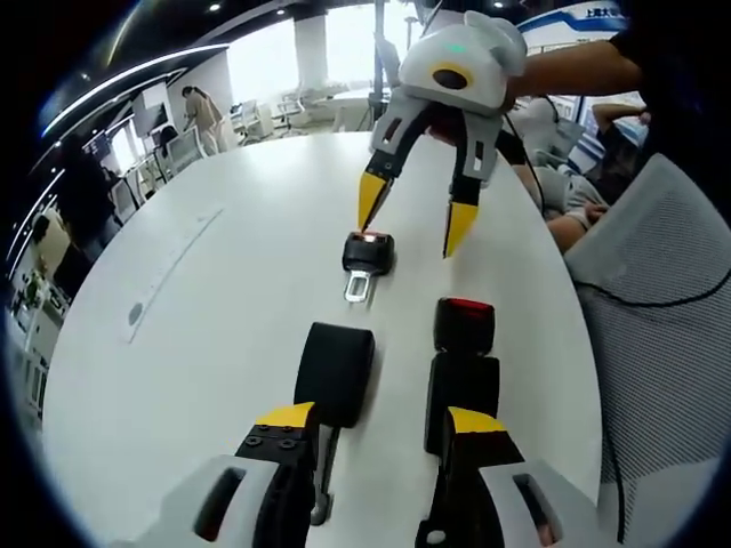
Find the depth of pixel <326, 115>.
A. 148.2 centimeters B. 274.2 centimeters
B
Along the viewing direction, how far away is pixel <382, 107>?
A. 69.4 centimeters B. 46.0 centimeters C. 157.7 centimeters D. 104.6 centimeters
A
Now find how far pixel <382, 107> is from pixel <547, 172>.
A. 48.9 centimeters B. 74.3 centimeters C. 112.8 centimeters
B
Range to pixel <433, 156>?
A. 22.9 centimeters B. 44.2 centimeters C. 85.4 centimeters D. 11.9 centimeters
B
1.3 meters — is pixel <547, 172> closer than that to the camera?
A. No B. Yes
B
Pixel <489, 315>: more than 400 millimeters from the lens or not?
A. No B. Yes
A
